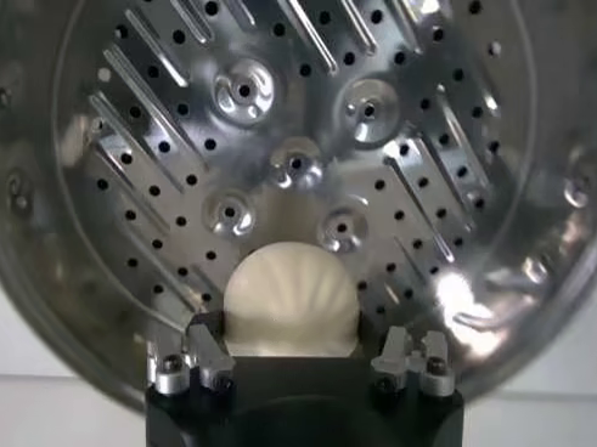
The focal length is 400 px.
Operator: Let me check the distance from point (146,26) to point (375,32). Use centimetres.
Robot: about 11.8 cm
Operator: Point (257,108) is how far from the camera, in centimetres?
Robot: about 21.8 cm
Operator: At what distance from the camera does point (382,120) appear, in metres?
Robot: about 0.228 m
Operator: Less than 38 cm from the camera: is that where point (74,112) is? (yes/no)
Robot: yes
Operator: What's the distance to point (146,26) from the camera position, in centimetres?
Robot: about 19.8 cm
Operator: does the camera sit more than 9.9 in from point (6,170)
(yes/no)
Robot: no
